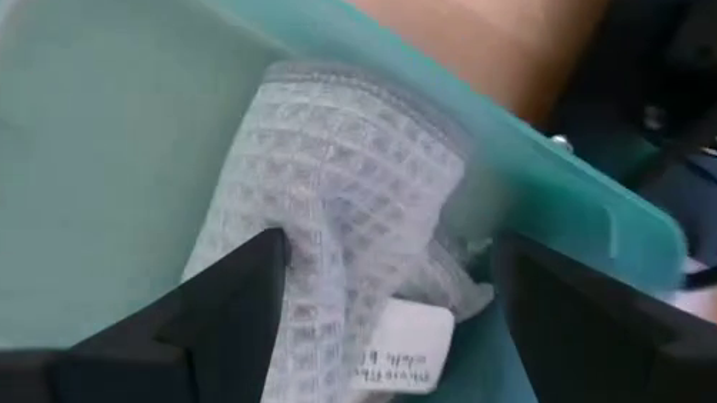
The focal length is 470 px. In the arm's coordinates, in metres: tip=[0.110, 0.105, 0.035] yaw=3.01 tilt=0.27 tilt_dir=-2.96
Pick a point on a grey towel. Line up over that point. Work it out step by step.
Grey towel: at (327, 240)
Where the gripper would land: (390, 237)
Gap right in the image ≈ -0.017 m
Gap up in the image ≈ 0.003 m
Image right, in the arm's axes = (cos(yaw), sin(yaw)) = (cos(3.01), sin(3.01)) = (-0.991, 0.131)
Image up, in the arm's axes = (-sin(yaw), cos(yaw)) = (-0.131, -0.991)
Move = gap right * image right + gap up * image up = -0.017 * (-0.991, 0.131) + 0.003 * (-0.131, -0.991) = (0.016, -0.005) m
New position = tip + move = (0.110, 0.105) + (0.016, -0.005) = (0.126, 0.100) m
Length of the move = sqrt(0.016^2 + (-0.005)^2) = 0.017 m
Lined up before moving (within 0.02 m)? 0.017 < 0.02, so yes
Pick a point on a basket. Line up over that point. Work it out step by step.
Basket: at (70, 126)
Where the gripper would land: (390, 237)
Gap right in the image ≈ -0.081 m
Gap up in the image ≈ 0.024 m
Image right, in the arm's axes = (cos(yaw), sin(yaw)) = (cos(3.01), sin(3.01)) = (-0.991, 0.131)
Image up, in the arm's axes = (-sin(yaw), cos(yaw)) = (-0.131, -0.991)
Move = gap right * image right + gap up * image up = -0.081 * (-0.991, 0.131) + 0.024 * (-0.131, -0.991) = (0.077, -0.034) m
New position = tip + move = (0.110, 0.105) + (0.077, -0.034) = (0.187, 0.071) m
Length of the move = sqrt(0.077^2 + (-0.034)^2) = 0.084 m
Lined up before moving (within 0.02 m)? 0.084 >= 0.02, so no
